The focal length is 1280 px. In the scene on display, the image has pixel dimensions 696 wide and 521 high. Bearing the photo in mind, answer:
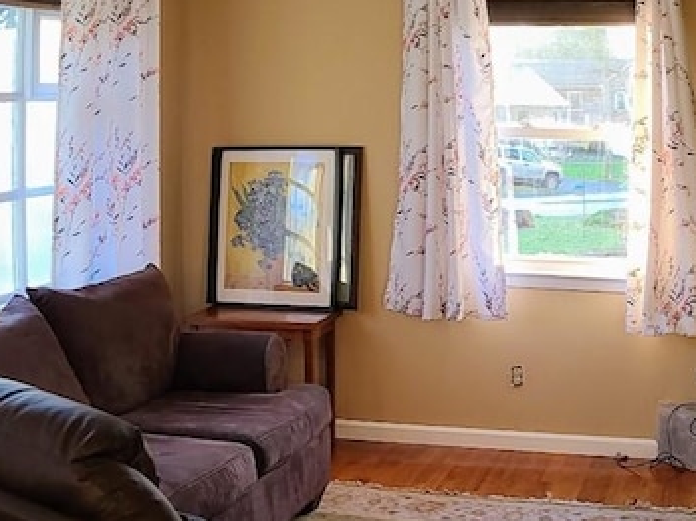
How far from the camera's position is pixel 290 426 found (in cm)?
433

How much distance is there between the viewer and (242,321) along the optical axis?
5451 millimetres

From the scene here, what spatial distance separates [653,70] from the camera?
521 cm

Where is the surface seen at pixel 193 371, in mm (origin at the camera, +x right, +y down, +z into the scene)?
(-568, 407, 4685)

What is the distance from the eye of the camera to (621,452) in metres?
5.52

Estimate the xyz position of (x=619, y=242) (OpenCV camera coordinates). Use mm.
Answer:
(1165, -75, 5546)

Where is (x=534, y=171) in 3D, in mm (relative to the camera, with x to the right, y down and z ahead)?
(805, -384, 5596)

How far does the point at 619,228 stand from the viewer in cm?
554

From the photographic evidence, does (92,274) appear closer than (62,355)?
No

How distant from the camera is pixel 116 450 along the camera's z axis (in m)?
2.16

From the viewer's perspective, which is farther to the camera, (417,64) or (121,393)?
(417,64)

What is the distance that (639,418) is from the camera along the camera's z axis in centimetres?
551

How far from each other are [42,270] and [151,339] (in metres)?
0.71

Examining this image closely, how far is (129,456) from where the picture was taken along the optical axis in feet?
7.27

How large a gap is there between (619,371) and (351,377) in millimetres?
1193

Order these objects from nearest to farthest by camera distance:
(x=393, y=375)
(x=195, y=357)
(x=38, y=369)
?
1. (x=38, y=369)
2. (x=195, y=357)
3. (x=393, y=375)

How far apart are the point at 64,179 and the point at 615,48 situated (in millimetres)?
2341

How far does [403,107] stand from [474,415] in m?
1.39

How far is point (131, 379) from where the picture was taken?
445 cm

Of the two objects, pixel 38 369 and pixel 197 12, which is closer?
pixel 38 369

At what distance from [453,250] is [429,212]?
0.19 metres

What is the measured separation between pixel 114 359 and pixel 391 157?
179cm

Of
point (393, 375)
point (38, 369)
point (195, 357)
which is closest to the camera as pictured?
point (38, 369)
